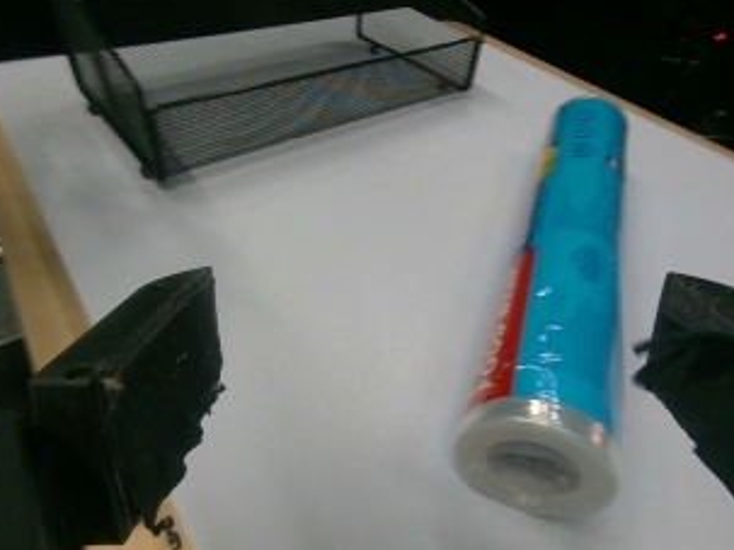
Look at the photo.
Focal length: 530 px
Point to the blue-and-red plastic-wrap roll, then give the depth in inches. Format: JSON
Answer: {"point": [563, 284], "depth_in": 9.1}
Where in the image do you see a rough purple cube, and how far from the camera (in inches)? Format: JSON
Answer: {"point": null, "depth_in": null}
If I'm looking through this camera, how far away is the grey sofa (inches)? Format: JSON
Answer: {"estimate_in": null}
What's the distance from my viewpoint to the surface at (10, 112) (inches)? Format: JSON
Answer: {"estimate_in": 16.7}
